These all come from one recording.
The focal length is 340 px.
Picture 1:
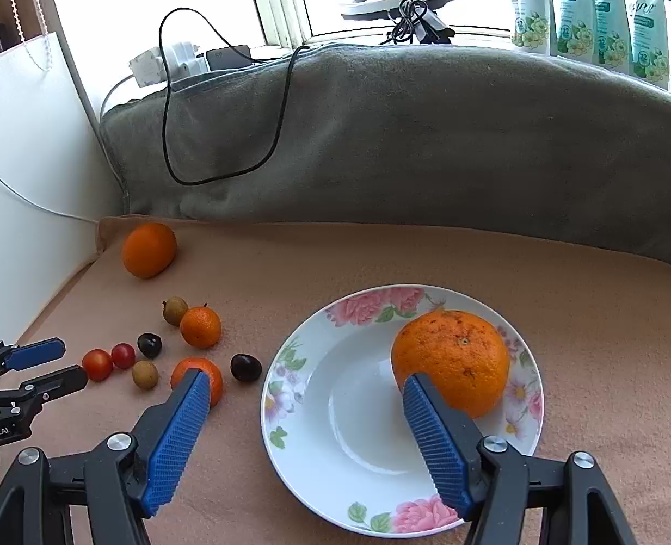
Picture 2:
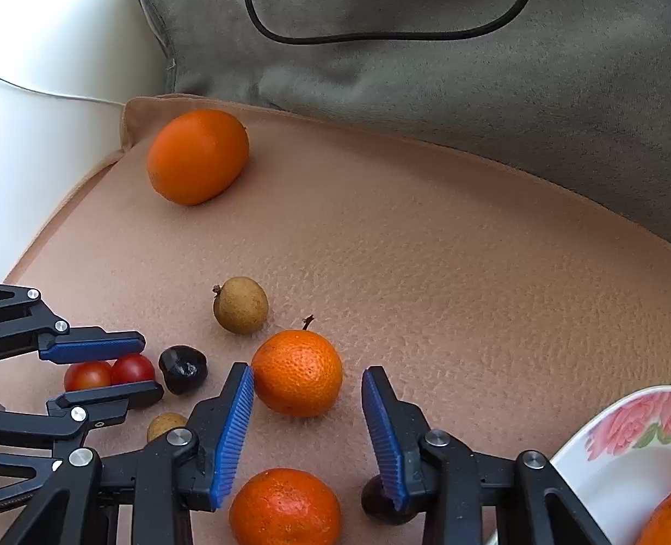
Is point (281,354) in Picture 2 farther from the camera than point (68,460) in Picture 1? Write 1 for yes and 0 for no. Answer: 1
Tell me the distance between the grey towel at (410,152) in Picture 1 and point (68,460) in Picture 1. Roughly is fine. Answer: 30 cm
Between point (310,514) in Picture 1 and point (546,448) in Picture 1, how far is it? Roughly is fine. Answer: 15 cm
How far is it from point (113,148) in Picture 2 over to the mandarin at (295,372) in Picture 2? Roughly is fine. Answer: 33 cm
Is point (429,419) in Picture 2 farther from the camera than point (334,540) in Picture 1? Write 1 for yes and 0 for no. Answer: 0
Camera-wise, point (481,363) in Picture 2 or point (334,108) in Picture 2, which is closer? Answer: point (481,363) in Picture 2
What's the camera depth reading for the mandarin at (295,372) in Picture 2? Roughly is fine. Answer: 12 cm
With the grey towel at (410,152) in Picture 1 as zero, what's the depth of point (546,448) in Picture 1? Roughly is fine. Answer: -11 cm
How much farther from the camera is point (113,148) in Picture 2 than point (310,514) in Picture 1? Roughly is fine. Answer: 13 cm
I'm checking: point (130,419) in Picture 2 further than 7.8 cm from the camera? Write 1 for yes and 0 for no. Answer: 1
